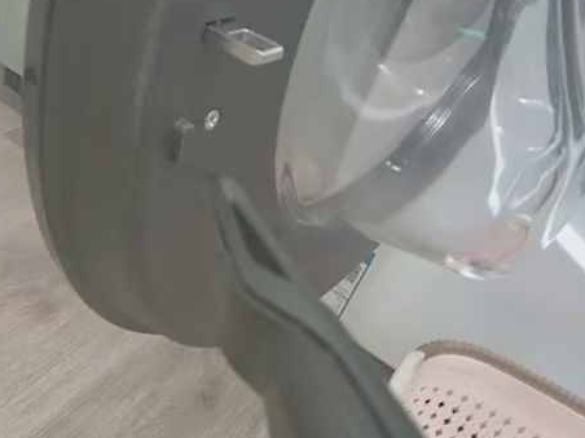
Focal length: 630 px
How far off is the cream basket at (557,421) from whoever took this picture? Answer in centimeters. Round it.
about 67cm

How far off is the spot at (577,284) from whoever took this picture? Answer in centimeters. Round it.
about 66cm

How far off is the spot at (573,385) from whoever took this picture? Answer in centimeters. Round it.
about 71cm

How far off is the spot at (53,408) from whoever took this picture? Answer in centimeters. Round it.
about 62cm

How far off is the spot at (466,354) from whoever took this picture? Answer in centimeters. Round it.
about 67cm

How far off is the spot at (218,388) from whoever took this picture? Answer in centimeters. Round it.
about 73cm

